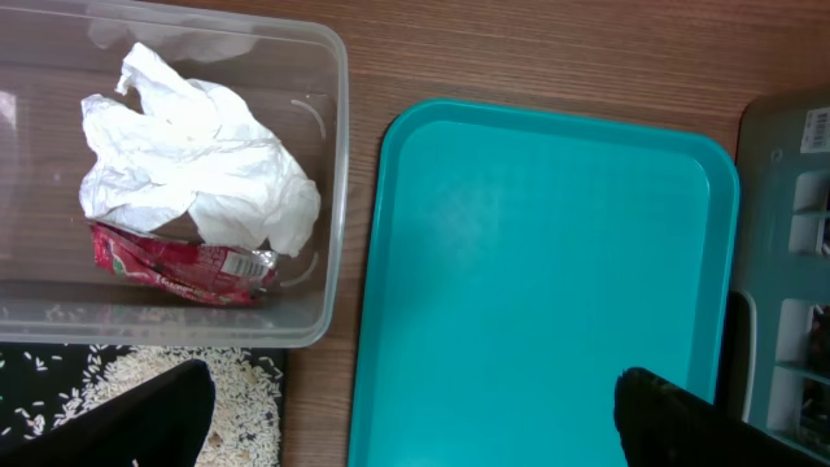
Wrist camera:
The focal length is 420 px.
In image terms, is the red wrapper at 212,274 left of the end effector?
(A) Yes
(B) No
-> (A)
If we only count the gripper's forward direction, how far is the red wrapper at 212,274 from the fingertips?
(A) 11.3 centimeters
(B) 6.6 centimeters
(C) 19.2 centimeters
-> (C)
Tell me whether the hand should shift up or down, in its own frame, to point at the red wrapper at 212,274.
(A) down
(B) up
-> (A)
